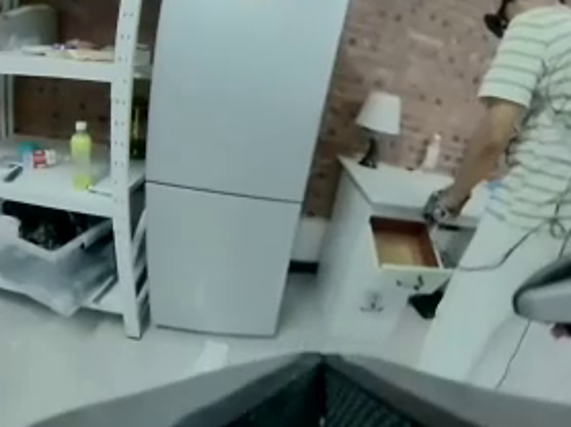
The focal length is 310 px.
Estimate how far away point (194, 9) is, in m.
0.76
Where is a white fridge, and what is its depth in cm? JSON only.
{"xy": [239, 134], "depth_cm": 93.2}
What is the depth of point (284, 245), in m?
1.12
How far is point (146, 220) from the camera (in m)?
0.99
